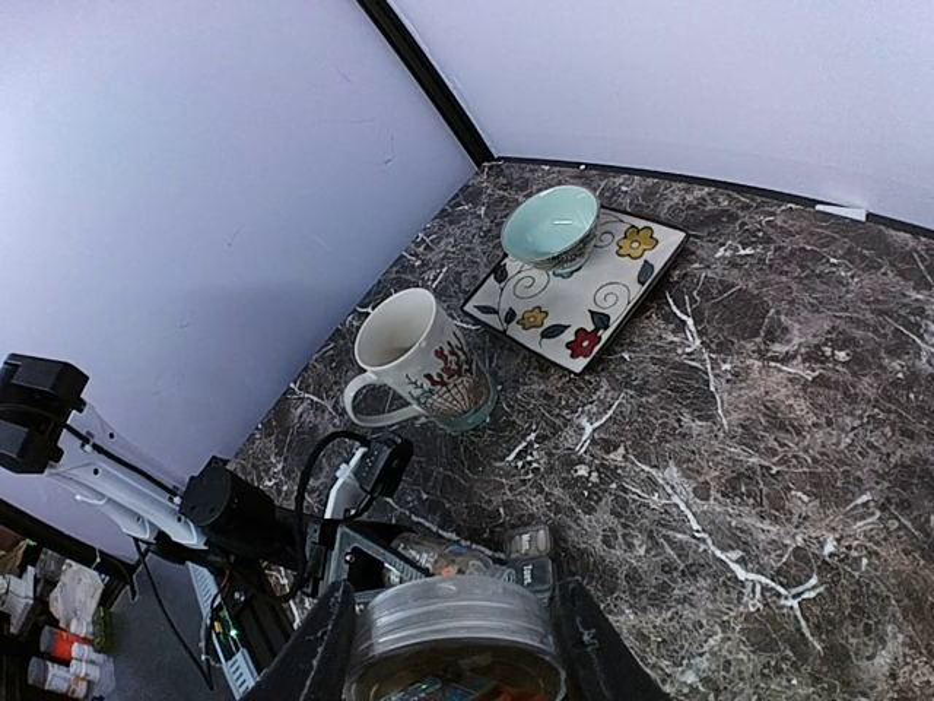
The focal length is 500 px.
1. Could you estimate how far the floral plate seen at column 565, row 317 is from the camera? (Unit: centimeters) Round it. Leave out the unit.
53
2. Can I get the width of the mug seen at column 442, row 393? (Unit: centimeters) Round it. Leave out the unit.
12
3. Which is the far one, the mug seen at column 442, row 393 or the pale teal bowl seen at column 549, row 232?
pale teal bowl
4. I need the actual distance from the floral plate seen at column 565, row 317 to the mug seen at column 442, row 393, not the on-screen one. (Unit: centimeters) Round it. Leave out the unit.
16
